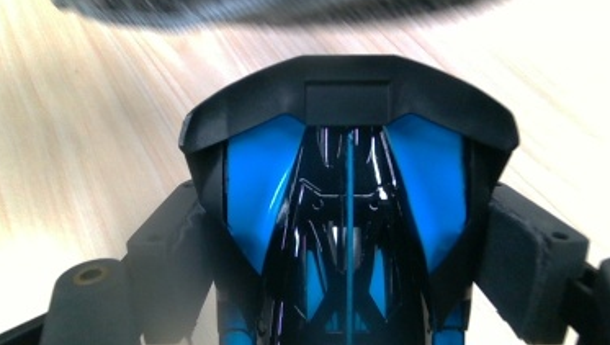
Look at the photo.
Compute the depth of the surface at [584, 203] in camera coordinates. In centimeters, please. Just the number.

18.1

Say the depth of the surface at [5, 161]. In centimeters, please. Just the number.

21.4

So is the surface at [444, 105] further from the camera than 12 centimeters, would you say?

No.

